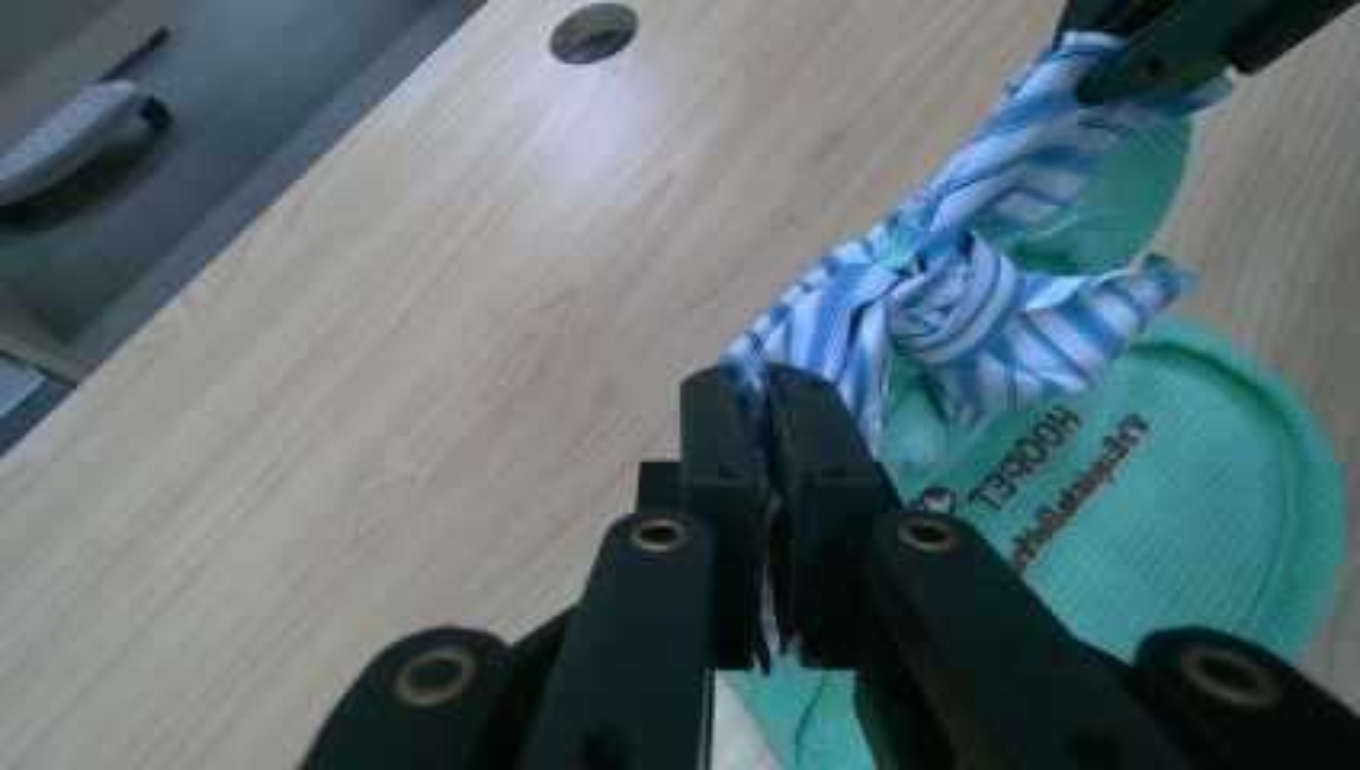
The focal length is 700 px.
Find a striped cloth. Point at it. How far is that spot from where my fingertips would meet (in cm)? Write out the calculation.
Where the fingertips would meet: pixel (739, 431), depth ≈ 11.4 cm
Striped cloth: pixel (1011, 332), depth ≈ 11.7 cm
Forward = object depth - fingertip depth = 11.7 - 11.4 = 0.3 cm
Right of the fingertips ≈ 4.6 cm
Down from the fingertips ≈ -1.6 cm
Distance = √(forward² + right² + down²) = √(0.3² + 4.6² + (-1.6)²) = 4.9 cm
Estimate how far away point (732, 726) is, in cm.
20.6
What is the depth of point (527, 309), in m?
0.294
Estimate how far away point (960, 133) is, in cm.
28.8
